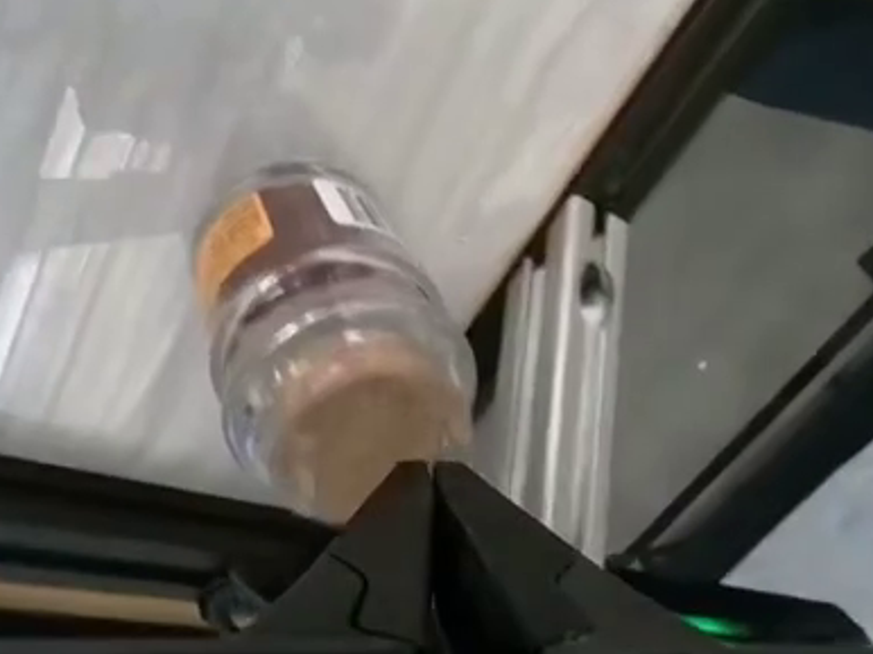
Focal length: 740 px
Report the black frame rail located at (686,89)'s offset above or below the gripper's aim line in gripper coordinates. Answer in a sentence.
The gripper's vertical error to the black frame rail located at (686,89), expressed in its own frame, is 2.3 in up.
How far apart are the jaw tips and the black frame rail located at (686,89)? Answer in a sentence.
From the end effector fingertips to the black frame rail located at (686,89) it is 4.3 in.
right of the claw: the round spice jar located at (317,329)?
No
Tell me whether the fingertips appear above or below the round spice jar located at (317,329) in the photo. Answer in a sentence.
The fingertips appear below the round spice jar located at (317,329) in the photo.
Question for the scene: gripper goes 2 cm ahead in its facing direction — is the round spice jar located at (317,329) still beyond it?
No
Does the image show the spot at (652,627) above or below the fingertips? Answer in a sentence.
In the image, the spot at (652,627) is below the fingertips.
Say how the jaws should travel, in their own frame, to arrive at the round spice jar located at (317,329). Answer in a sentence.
The hand-frame displacement from the fingertips to the round spice jar located at (317,329) is 0.7 in left, 0.9 in up and 0.3 in forward.
